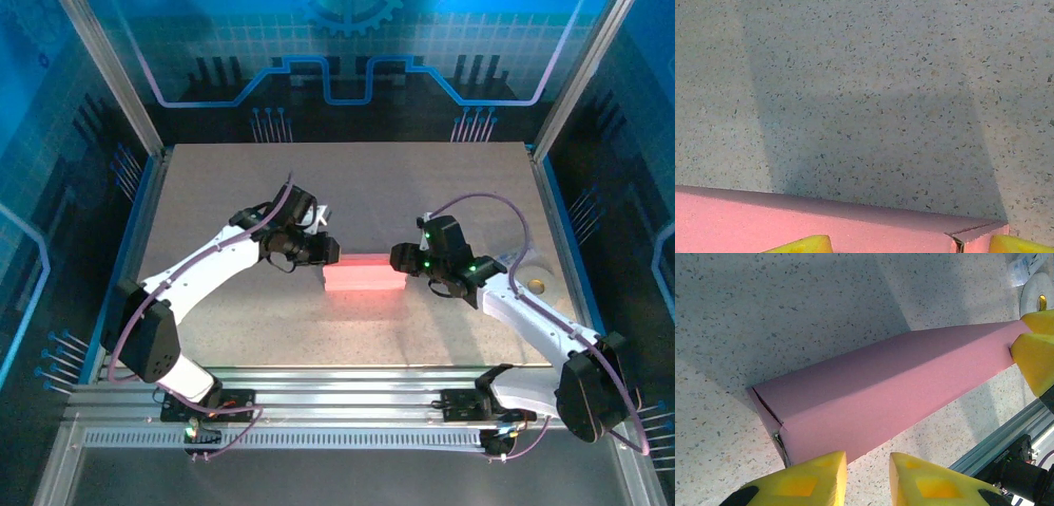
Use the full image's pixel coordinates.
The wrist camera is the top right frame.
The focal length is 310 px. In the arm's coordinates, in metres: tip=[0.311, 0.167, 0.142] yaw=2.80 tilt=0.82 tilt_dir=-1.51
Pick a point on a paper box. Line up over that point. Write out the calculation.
Paper box: at (880, 248)
Where the gripper would land: (910, 251)
Gap right in the image ≈ -0.007 m
Gap up in the image ≈ 0.002 m
Image right, in the arm's axes = (cos(yaw), sin(yaw)) = (cos(2.80), sin(2.80)) = (-0.942, 0.335)
Image up, in the arm's axes = (-sin(yaw), cos(yaw)) = (-0.335, -0.942)
Move = gap right × image right + gap up × image up = -0.007 × (-0.942, 0.335) + 0.002 × (-0.335, -0.942) = (0.006, -0.004) m
Target = tip + move = (0.311, 0.167) + (0.006, -0.004) = (0.317, 0.163) m
Length of the move = √(0.006² + (-0.004)²) = 0.007 m
Lined up to begin with (within 0.02 m)? 0.007 < 0.02, so yes
